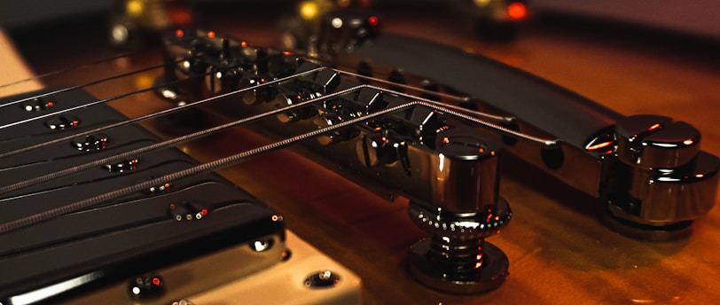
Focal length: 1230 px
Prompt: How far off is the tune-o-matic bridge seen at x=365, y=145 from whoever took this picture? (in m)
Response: 0.224

